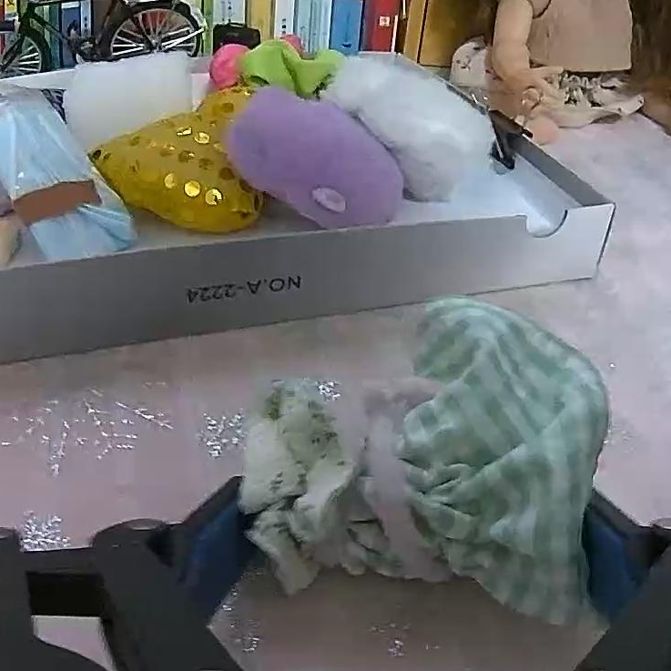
(1) If crop_x is updated from the model bicycle's center x to the purple plush's center x, does the crop move toward the right or left?
Solution: Right.
(2) If I flick the model bicycle sideways toward whichever left-or-right border of the image is closest, does it go right or left?
Solution: Left.
(3) If you slide a card upward over the picture from the bottom, which of the purple plush or the model bicycle disappears sooner?
Solution: The purple plush.
(4) For the model bicycle and the purple plush to be equally far from the camera by moving only the purple plush, should the purple plush go away from the camera or toward the camera?
Solution: Away from the camera.
